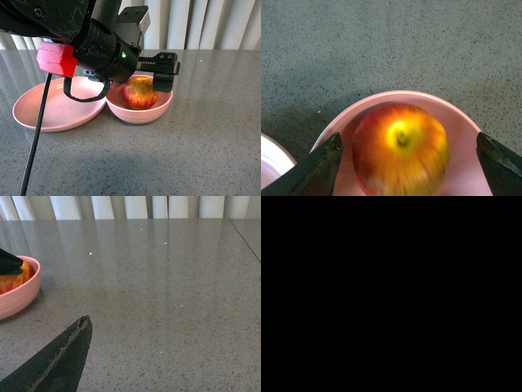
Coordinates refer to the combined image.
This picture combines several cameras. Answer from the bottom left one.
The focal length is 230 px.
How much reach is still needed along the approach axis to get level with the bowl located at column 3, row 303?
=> 15 cm
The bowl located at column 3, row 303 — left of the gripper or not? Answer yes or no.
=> yes
